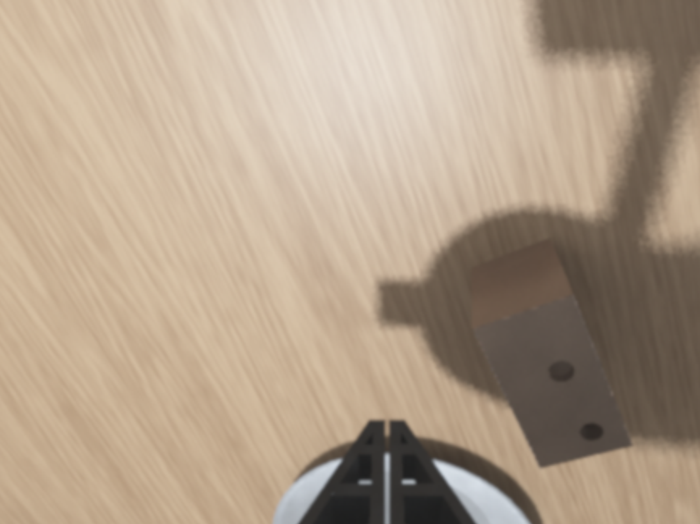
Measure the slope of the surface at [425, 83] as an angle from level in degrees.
0 deg
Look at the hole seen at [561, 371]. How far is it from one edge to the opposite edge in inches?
0.3 inches
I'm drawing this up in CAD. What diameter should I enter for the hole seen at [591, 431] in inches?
0.3 inches
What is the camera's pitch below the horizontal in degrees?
64 deg
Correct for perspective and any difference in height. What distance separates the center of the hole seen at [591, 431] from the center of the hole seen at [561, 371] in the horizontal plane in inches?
1.1 inches
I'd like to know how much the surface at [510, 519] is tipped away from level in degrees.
28 deg
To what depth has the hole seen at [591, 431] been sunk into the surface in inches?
0.3 inches
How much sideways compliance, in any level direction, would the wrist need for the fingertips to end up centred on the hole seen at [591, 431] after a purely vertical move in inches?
3.0 inches
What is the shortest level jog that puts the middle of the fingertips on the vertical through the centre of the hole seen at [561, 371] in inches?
2.1 inches
